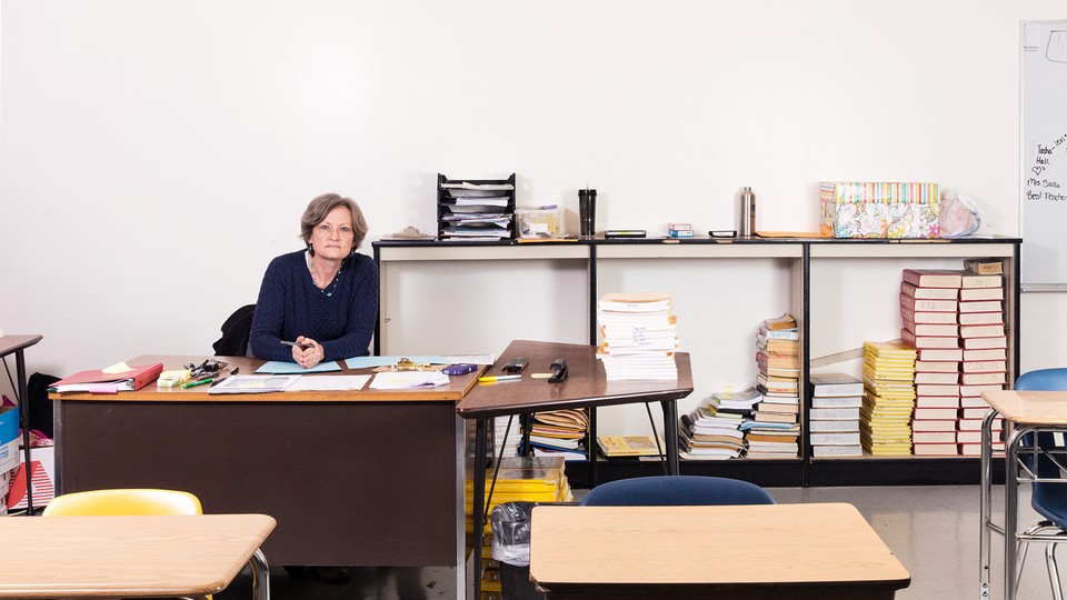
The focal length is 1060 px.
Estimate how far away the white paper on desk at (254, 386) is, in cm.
363.3
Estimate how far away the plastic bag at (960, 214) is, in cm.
525.0
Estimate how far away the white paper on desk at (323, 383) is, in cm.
363.9
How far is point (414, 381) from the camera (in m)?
3.633
